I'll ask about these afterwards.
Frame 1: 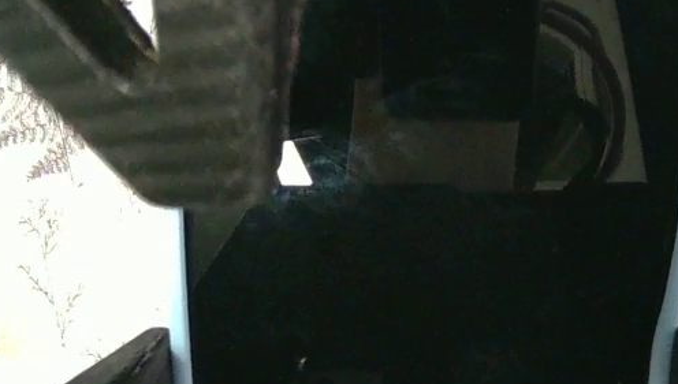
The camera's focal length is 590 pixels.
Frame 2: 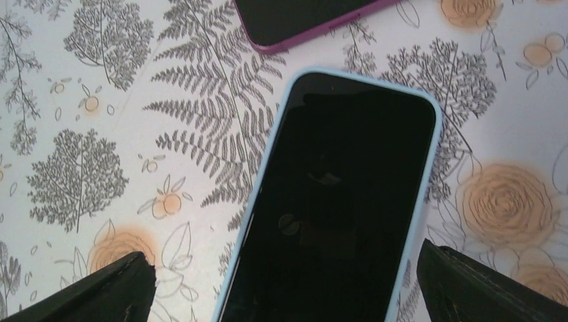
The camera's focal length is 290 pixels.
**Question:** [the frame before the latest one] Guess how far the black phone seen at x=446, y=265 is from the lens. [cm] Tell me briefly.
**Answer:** Estimated at 9cm.

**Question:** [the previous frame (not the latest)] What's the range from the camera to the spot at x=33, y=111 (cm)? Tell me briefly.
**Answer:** 24cm from the camera.

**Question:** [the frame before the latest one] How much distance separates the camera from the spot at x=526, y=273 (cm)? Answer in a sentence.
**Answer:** I'd say 9cm.

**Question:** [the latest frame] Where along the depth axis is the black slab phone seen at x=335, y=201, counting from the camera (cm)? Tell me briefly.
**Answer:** Approximately 13cm.

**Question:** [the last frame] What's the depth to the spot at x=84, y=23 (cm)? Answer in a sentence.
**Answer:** The depth is 18cm.

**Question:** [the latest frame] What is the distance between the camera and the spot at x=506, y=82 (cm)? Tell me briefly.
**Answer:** Estimated at 14cm.

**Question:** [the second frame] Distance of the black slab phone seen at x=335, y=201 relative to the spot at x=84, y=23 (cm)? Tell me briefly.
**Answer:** Somewhere around 19cm.

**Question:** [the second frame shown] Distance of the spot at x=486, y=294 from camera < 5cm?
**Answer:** nope

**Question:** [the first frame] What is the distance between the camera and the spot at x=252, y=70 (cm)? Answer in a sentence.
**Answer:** The spot at x=252, y=70 sits about 5cm away.

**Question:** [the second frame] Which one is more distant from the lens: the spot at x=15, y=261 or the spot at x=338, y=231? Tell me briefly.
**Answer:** the spot at x=15, y=261

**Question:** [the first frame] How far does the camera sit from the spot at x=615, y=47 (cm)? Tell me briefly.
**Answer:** 8cm or so.

